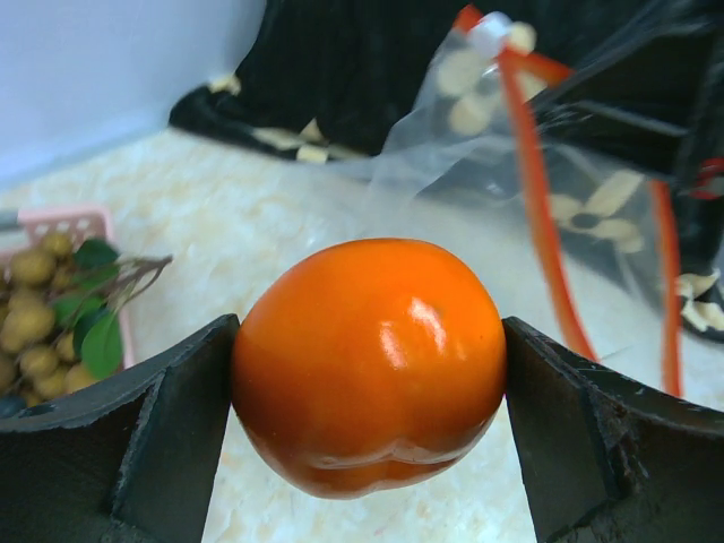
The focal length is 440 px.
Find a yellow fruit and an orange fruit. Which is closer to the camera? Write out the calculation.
Yellow fruit: pixel (39, 361), depth ≈ 29.4 cm
Orange fruit: pixel (368, 368), depth ≈ 9.9 cm
Comparison: 9.9 < 29.4
Answer: orange fruit
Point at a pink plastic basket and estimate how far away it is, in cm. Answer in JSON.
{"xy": [84, 221], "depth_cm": 35.9}
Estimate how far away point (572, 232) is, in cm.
53.6
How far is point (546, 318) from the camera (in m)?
0.507
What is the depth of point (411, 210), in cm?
54.6
